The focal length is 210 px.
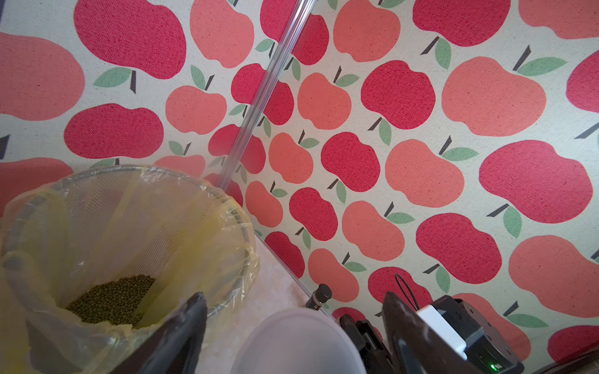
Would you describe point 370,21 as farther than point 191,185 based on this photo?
Yes

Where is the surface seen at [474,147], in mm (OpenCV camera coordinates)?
(417, -79, 488)

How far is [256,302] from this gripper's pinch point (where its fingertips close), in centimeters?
53.2

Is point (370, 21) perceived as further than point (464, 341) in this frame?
Yes

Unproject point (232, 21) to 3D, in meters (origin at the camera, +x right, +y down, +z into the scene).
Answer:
(-0.158, -0.383, 0.528)

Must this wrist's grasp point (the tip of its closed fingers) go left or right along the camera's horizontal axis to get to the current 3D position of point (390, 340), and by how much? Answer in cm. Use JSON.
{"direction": "right", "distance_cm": 4.1}

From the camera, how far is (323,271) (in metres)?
0.710

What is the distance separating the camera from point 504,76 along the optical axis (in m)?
0.450

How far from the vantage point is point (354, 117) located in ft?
1.996

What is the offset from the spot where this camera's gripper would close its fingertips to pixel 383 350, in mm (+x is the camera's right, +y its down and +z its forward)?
(80, 92, 95)

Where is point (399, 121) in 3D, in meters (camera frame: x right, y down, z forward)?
(0.275, -0.154, 0.555)

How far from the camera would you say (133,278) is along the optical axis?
405 millimetres

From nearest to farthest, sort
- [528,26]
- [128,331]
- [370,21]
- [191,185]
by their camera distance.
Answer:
[128,331] < [191,185] < [528,26] < [370,21]

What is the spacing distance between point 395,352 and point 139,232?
0.410 metres

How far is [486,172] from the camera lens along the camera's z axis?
0.483m

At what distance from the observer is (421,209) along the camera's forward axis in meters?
0.554

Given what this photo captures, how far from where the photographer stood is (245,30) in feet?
1.858

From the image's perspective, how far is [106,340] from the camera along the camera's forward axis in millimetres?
155

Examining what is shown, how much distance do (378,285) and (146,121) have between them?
2.485 ft

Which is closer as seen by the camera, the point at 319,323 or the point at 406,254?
the point at 319,323

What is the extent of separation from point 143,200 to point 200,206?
3.28 inches

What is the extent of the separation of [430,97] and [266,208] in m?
0.600

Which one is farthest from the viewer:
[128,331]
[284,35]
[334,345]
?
[284,35]

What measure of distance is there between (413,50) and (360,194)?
37.1 cm

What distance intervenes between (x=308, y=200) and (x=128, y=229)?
19.13 inches

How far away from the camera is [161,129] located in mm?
550

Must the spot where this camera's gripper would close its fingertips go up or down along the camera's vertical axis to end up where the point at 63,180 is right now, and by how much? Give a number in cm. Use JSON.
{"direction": "up", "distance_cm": 5.3}
